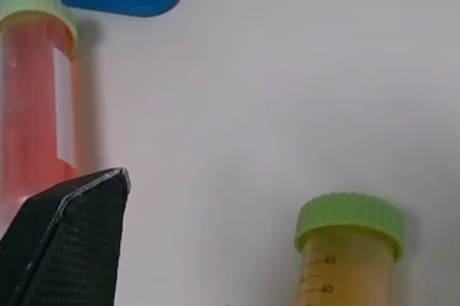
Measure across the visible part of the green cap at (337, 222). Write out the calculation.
Real size ≈ 3.5 cm
Endpoints: (297, 218), (404, 229)
Size in pixels = sqrt((404 - 297)^2 + (229 - 218)^2) = 108 px
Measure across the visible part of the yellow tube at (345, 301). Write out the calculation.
Real size ≈ 2.8 cm
Endpoints: (298, 298), (392, 305)
Size in pixels = sqrt((392 - 298)^2 + (305 - 298)^2) = 94 px
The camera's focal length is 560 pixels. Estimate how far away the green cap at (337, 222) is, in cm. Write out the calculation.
Distance = focal length * real size / size in pixels = 560 * 3.5 / 108 = 18.1 cm
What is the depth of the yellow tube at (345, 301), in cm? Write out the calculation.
Distance = focal length * real size / size in pixels = 560 * 2.8 / 94 = 16.7 cm
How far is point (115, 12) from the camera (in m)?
0.263
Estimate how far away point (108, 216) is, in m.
0.092
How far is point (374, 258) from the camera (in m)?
0.171
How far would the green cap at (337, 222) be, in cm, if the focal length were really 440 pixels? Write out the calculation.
Distance = focal length * real size / size in pixels = 440 * 3.5 / 108 = 14.3 cm
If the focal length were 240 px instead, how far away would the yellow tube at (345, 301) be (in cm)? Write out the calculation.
Distance = focal length * real size / size in pixels = 240 * 2.8 / 94 = 7.1 cm
